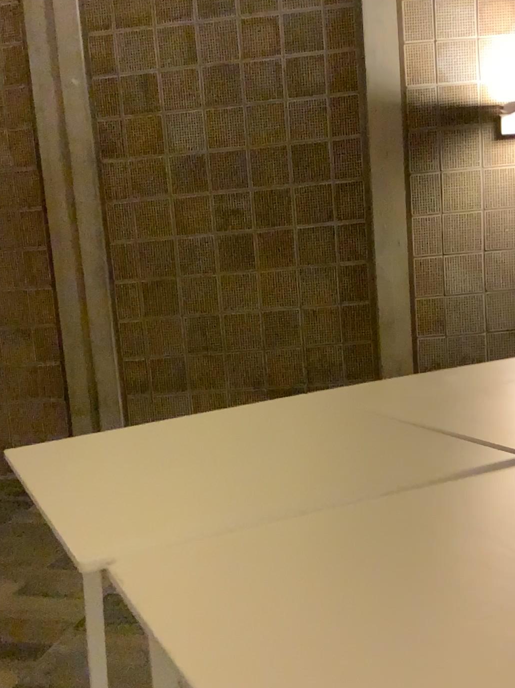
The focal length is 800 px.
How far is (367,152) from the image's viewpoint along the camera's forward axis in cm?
489

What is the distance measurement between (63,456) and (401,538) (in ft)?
2.11

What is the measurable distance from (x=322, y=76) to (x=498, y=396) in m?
3.83

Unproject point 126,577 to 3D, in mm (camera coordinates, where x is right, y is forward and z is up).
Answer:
(-132, 801, -235)

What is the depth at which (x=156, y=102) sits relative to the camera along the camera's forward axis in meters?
4.96

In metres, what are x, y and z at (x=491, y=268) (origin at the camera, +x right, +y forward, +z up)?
(1.46, 5.03, 0.47)

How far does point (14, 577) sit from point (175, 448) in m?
2.83

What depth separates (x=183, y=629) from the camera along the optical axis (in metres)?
0.67

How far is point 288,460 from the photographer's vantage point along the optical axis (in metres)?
1.14

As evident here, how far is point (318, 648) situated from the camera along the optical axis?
0.62 m

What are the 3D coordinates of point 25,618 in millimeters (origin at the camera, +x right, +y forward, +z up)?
(-974, 3313, -1151)

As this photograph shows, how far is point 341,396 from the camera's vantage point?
1.52 m

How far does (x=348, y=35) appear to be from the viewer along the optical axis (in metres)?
4.81

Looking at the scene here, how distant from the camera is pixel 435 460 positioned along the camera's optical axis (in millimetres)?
1088

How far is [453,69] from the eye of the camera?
16.2 feet

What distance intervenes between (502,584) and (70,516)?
52 cm
